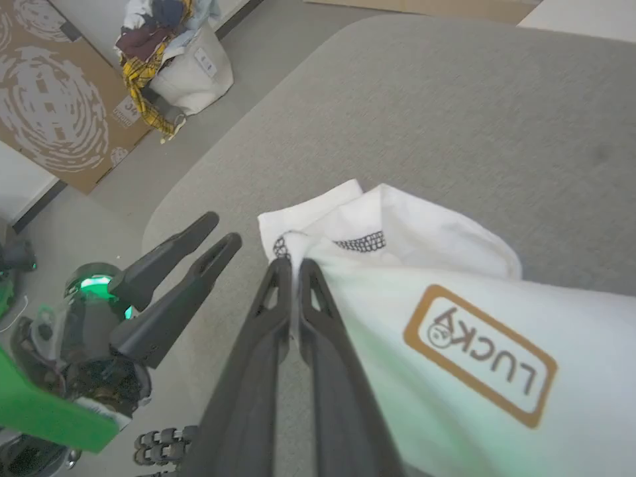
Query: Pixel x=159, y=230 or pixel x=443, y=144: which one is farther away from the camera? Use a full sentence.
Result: Of the pair pixel x=159, y=230 and pixel x=443, y=144, the one farther out is pixel x=159, y=230.
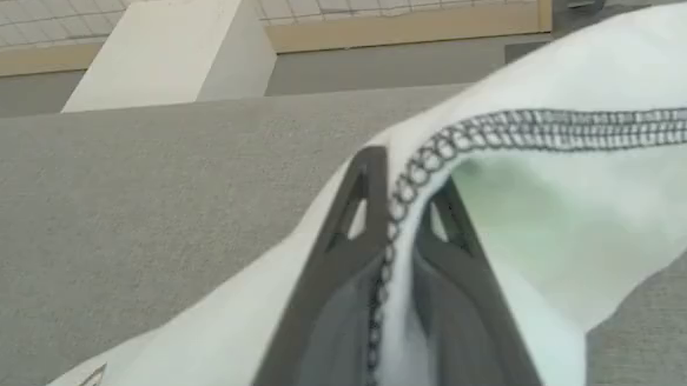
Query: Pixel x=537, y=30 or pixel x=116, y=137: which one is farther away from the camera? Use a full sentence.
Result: Of the pair pixel x=537, y=30 and pixel x=116, y=137, the one farther out is pixel x=537, y=30.
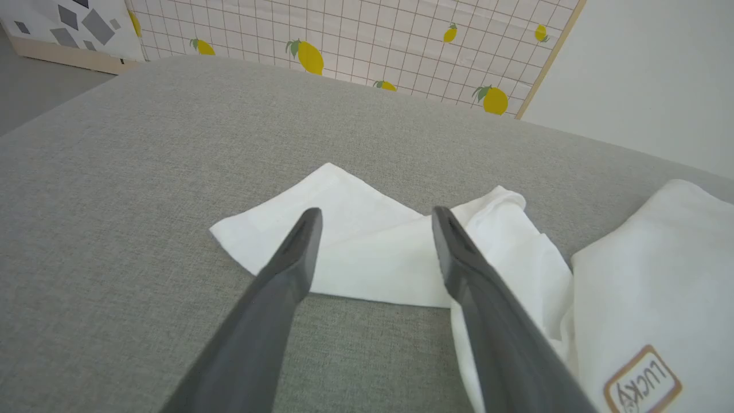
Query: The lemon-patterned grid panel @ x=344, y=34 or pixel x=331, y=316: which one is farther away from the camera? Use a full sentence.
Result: Of the pair the lemon-patterned grid panel @ x=344, y=34 and pixel x=331, y=316, the one farther out is the lemon-patterned grid panel @ x=344, y=34.
